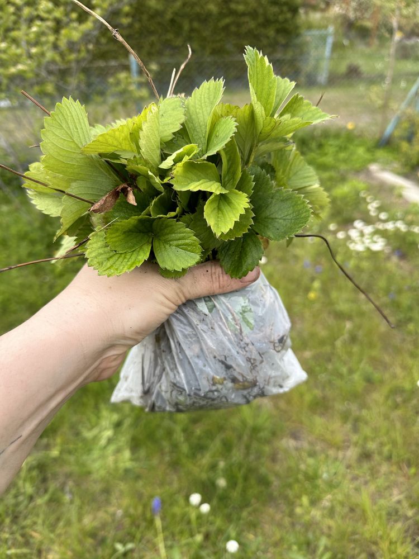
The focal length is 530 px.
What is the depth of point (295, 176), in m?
0.507
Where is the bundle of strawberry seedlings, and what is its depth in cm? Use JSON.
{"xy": [188, 223], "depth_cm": 44.3}
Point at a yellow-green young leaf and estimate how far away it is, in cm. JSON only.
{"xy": [70, 147], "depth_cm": 42.1}
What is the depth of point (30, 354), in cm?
47.4
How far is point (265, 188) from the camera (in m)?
0.452
